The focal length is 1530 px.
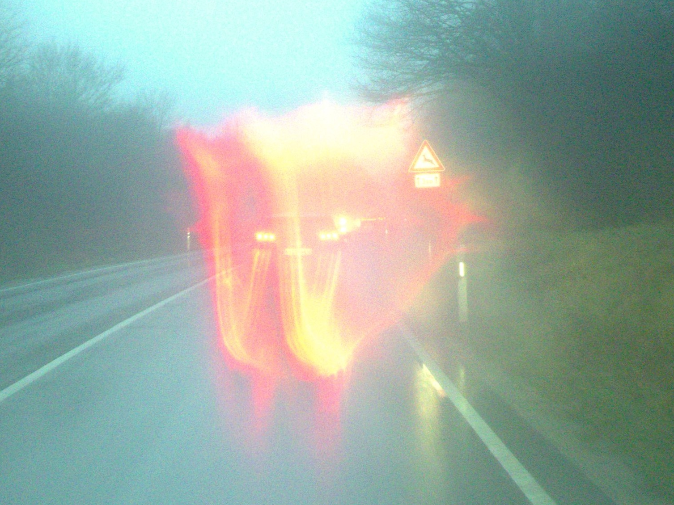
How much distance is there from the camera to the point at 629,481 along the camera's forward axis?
9119 millimetres

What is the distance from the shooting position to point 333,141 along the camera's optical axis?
3537 centimetres

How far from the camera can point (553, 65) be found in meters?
35.0

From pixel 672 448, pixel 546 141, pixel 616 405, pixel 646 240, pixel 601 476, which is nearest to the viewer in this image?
pixel 601 476

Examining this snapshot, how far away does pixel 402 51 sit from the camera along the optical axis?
116 feet

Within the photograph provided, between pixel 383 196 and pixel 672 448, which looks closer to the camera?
pixel 672 448

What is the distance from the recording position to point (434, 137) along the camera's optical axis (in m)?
35.4

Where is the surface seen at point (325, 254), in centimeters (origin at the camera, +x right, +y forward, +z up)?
(-19, 2606, -3)

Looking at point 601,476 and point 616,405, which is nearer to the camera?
point 601,476

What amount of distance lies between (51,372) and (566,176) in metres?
22.5

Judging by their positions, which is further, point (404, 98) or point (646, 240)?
point (404, 98)

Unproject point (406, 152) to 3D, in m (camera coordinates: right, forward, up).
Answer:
(1.60, 35.45, 2.29)

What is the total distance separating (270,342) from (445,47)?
11603 millimetres

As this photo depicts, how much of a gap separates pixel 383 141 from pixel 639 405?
23715 mm

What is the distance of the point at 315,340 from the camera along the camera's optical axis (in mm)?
26183

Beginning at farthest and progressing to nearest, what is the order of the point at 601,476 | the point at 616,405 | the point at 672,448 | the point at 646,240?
the point at 646,240 > the point at 616,405 > the point at 672,448 > the point at 601,476

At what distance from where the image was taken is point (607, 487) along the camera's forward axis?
29.3 ft

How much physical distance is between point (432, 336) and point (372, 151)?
177 inches

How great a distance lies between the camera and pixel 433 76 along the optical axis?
3527 centimetres

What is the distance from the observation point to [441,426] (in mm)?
35494

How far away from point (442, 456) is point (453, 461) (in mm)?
276

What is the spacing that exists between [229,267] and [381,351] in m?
10.0

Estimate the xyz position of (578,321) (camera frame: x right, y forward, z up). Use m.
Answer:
(2.80, 17.85, -0.80)
